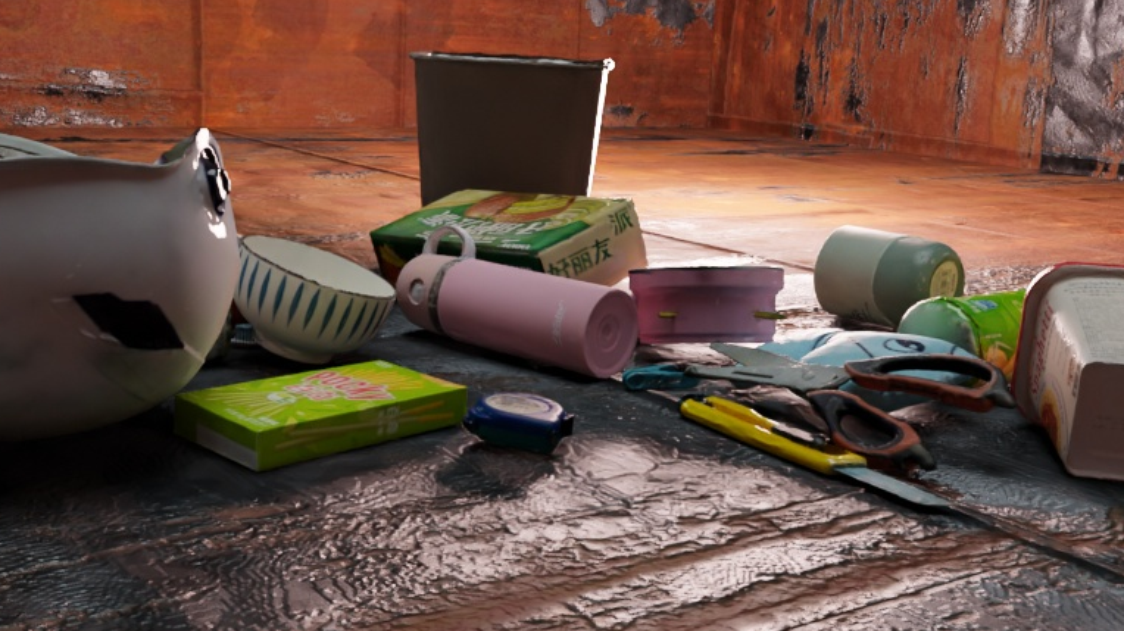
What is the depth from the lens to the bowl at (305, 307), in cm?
95.9
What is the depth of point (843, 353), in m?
0.894
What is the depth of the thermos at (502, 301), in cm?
101.5
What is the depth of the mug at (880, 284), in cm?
118.6
